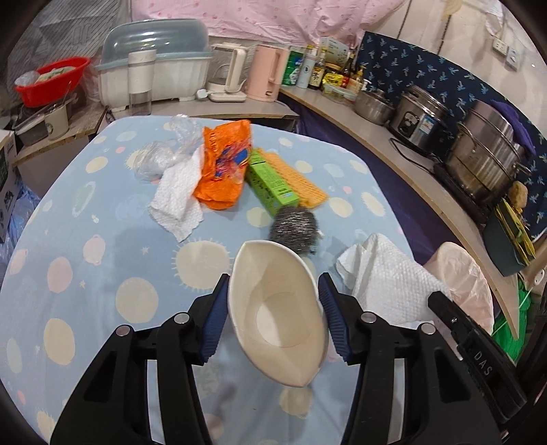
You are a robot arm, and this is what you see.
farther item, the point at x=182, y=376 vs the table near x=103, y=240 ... The table near x=103, y=240.
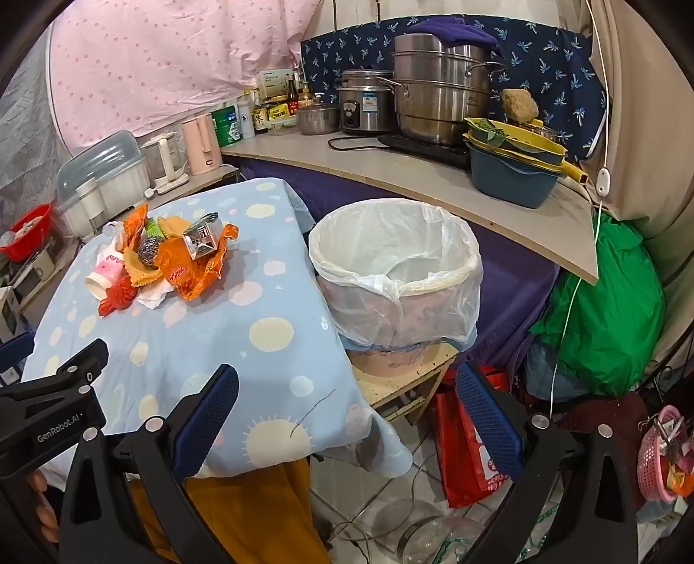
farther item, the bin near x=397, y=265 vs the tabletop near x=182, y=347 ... The bin.
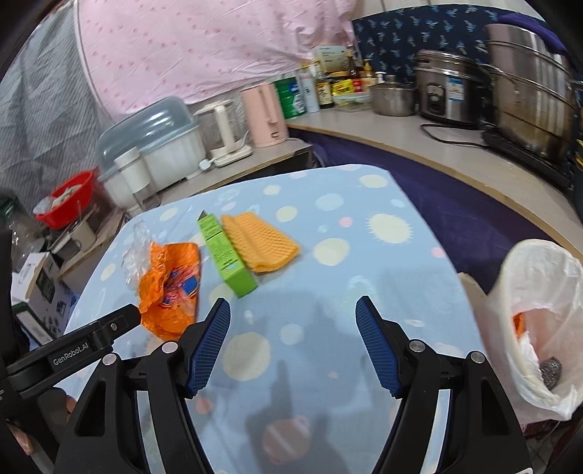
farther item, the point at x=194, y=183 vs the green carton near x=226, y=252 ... The point at x=194, y=183.
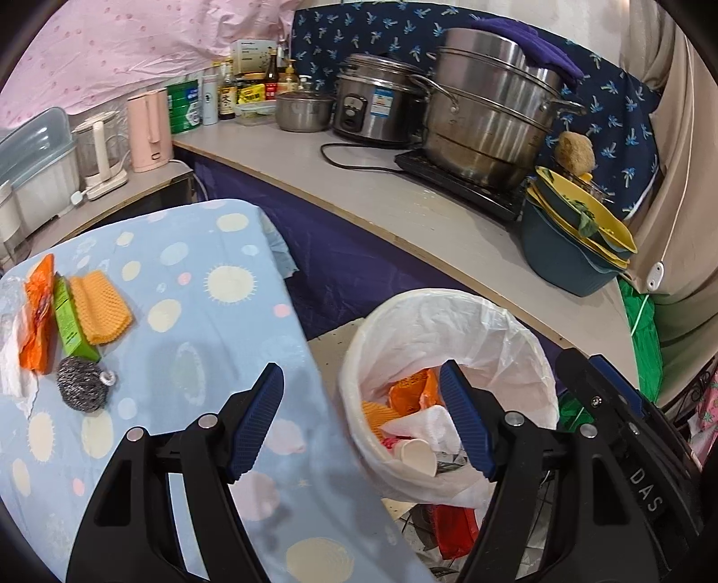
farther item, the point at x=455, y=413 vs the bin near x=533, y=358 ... The bin near x=533, y=358.
